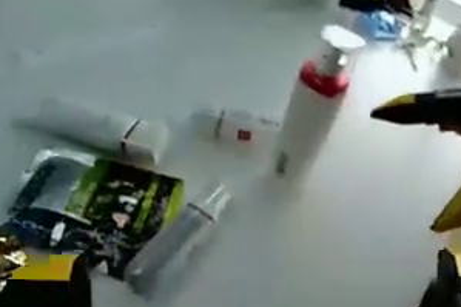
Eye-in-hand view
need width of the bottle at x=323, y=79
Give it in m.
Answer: Roughly 0.042 meters.
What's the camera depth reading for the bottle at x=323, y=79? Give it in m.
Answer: Roughly 0.267 meters.
